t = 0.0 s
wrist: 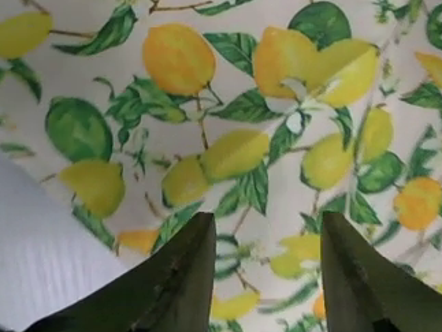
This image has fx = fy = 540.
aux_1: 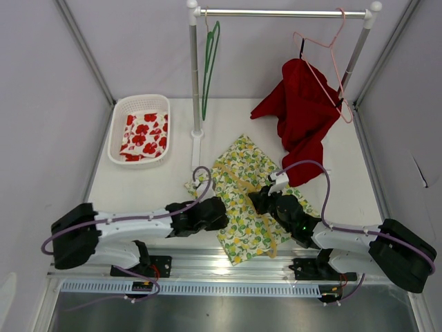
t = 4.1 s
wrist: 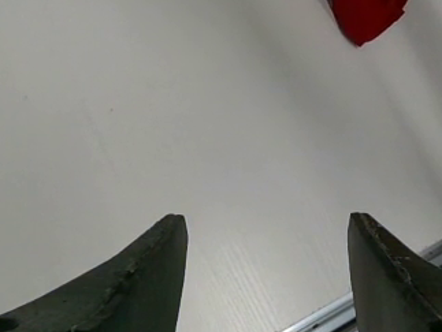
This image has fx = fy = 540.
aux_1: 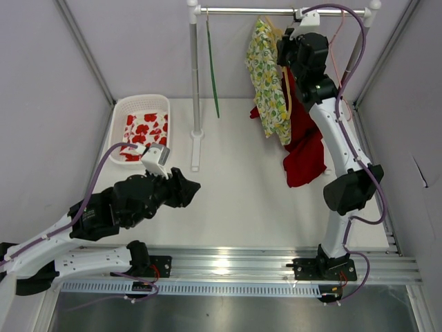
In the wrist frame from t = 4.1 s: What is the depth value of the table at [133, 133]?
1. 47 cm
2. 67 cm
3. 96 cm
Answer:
1.
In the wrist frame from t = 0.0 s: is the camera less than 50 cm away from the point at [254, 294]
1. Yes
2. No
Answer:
1.
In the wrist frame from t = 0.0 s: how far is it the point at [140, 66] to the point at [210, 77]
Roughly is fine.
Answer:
2 cm
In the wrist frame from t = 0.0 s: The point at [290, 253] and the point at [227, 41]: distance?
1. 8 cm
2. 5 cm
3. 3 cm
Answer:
1.
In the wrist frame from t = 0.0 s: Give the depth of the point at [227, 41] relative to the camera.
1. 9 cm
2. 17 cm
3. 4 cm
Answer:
2.
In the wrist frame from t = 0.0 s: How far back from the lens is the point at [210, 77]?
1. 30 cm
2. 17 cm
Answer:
2.
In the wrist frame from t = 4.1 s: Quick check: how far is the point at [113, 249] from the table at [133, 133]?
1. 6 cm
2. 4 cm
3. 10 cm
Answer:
3.
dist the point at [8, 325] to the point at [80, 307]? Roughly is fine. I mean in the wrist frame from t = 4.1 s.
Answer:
1 cm
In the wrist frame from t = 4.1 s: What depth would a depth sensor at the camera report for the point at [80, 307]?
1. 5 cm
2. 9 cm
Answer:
2.
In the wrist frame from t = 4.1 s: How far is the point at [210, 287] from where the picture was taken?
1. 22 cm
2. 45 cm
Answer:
2.
